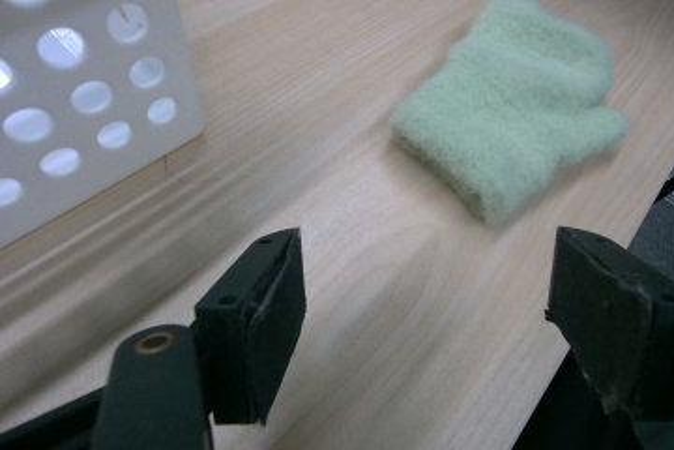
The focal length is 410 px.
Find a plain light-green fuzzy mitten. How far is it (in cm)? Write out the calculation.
Pixel: (513, 104)
Opposite edges: (455, 46), (574, 162)
Size in pixels = √((574 − 455)² + (162 − 46)²) = 166 px
Actual size ≈ 7.1 cm
Distance from the camera = focal length × actual size / size in pixels = 410 × 7.1 / 166 = 17.5 cm
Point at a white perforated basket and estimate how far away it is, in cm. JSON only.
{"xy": [55, 113], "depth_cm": 9.8}
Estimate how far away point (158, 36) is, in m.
0.104
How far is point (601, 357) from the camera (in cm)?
7.7
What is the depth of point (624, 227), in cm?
16.9
